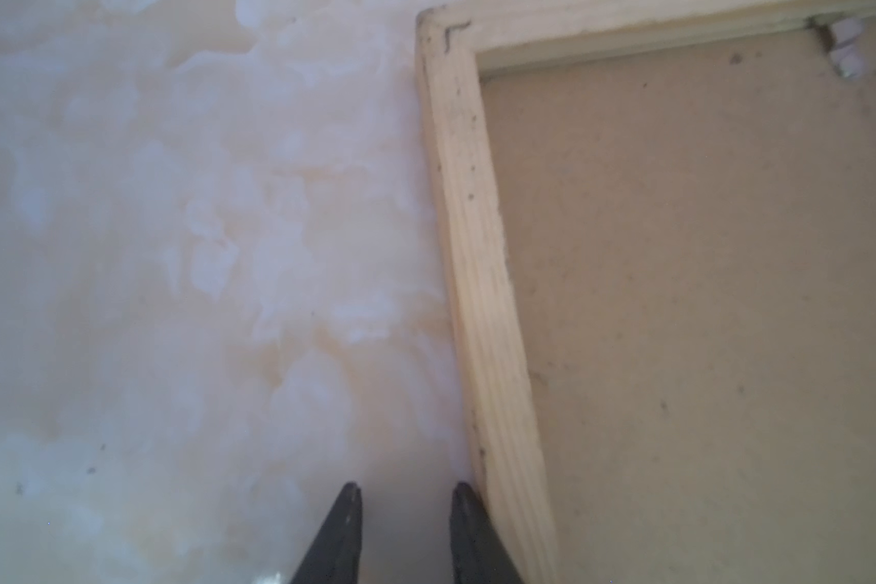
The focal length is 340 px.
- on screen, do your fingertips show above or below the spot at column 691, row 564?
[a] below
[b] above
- [b] above
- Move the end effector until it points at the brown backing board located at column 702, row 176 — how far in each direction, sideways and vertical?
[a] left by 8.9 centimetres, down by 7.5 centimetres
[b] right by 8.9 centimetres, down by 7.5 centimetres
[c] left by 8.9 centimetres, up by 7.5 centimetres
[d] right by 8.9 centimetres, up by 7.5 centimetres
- [d] right by 8.9 centimetres, up by 7.5 centimetres
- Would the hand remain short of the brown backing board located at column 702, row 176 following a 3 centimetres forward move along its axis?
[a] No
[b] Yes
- [b] Yes
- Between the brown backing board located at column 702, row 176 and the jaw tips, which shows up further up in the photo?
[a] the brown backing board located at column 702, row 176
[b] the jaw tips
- [a] the brown backing board located at column 702, row 176
